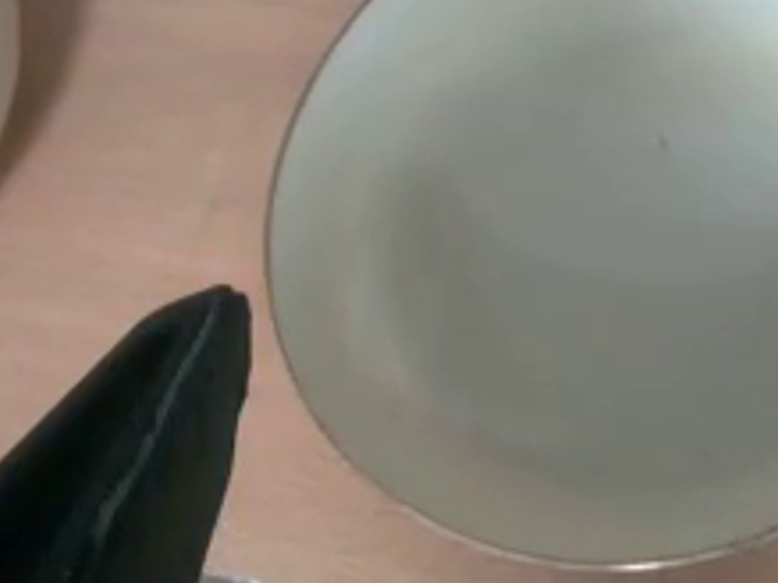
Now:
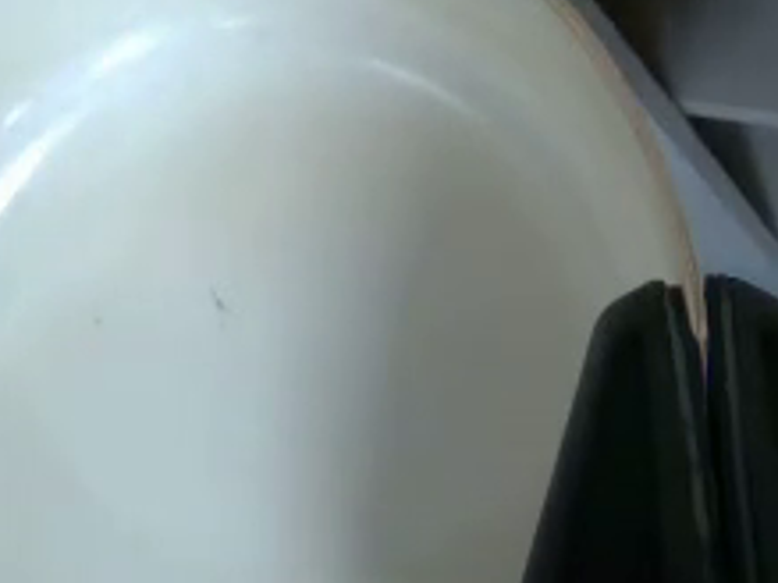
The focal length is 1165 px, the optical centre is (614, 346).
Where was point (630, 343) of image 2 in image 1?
on the gripper
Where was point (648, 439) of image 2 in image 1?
on the gripper
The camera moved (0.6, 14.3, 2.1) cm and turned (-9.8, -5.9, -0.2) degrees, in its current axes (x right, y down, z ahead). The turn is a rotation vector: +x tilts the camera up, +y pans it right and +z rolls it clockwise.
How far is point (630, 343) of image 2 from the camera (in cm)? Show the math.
Same point in image 1: it moves with the camera, so can't triangulate
Estimated depth ≈ 11.3 cm
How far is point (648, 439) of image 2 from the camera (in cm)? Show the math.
Same point in image 1: it moves with the camera, so can't triangulate
Estimated depth ≈ 10.3 cm
